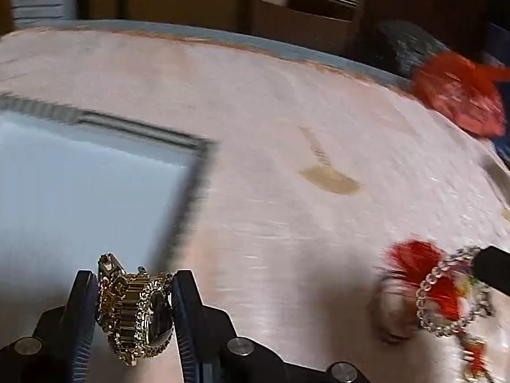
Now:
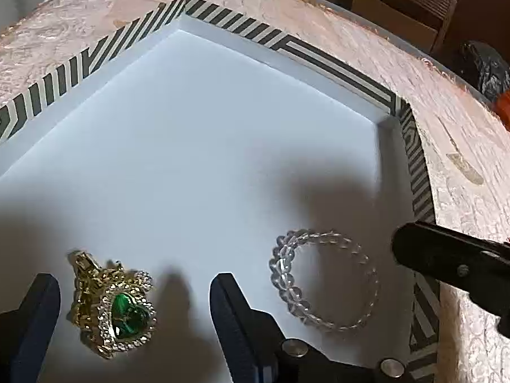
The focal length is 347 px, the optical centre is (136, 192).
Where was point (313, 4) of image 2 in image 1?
[178, 40]
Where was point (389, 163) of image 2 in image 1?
[185, 210]
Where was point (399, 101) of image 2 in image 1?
[204, 144]
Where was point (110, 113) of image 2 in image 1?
out of view
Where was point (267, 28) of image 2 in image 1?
[67, 108]
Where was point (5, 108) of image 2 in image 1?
out of view
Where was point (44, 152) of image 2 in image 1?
out of view
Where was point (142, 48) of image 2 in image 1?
out of view
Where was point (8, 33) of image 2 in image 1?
out of view
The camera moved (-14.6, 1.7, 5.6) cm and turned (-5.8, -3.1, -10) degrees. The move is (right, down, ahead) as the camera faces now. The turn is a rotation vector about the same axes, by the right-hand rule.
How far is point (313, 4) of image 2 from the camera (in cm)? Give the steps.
In image 1: (178, 40)
Lens distortion: too large to triangulate
Depth by eye ≈ 46.5 cm
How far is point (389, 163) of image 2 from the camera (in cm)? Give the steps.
In image 1: (185, 210)
Lens distortion: too large to triangulate
Depth by eye ≈ 22.0 cm
